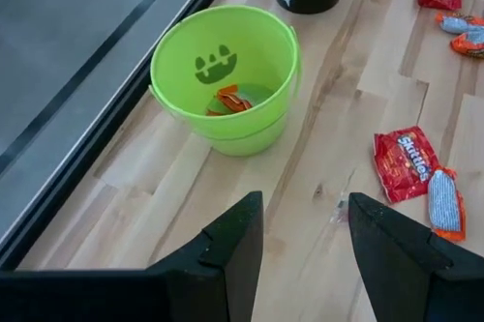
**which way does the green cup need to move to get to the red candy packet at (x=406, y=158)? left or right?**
right

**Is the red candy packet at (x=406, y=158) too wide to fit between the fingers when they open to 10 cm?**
No

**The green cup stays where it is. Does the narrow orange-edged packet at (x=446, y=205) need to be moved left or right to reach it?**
left

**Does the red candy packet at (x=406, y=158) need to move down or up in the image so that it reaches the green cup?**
up

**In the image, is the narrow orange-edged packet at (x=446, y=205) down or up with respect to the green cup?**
down

